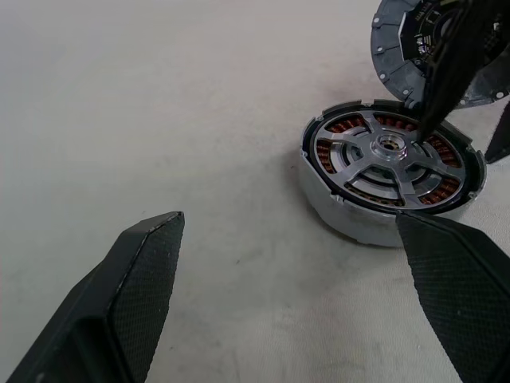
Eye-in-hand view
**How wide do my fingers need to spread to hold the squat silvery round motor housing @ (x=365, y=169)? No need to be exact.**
Just about 8 cm.

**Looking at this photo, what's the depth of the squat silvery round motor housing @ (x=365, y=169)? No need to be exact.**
About 14 cm.

